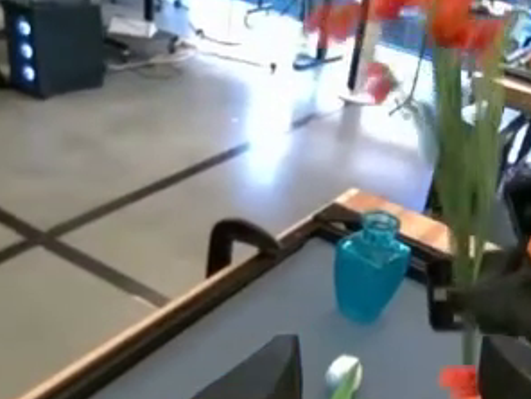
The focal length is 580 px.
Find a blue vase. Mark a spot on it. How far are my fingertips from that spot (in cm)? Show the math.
Where the fingertips would meet: pixel (391, 364), depth ≈ 11.0 cm
Blue vase: pixel (374, 257), depth ≈ 66.3 cm
Forward = object depth − fingertip depth = 66.3 − 11.0 = 55.3 cm
Right of the fingertips ≈ 3.1 cm
Down from the fingertips ≈ -2.5 cm
Total distance = √(forward² + right² + down²) = √(55.3² + 3.1² + (-2.5)²) = 55.4 cm
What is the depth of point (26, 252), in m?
2.037
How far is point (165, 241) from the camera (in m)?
2.283
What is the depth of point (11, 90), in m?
3.227
